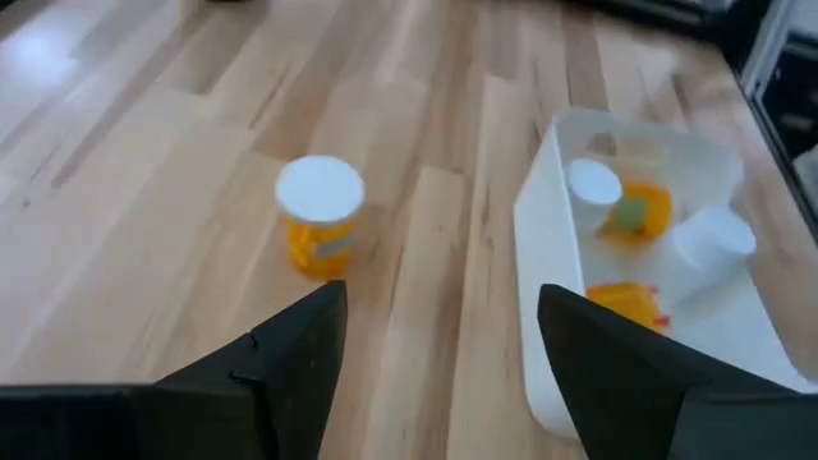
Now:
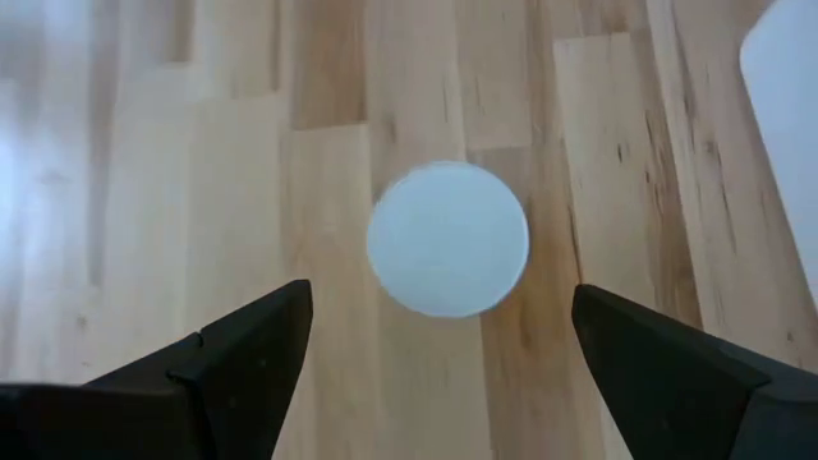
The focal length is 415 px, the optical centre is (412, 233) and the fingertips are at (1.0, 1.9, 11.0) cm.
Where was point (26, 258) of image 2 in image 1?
[20, 142]
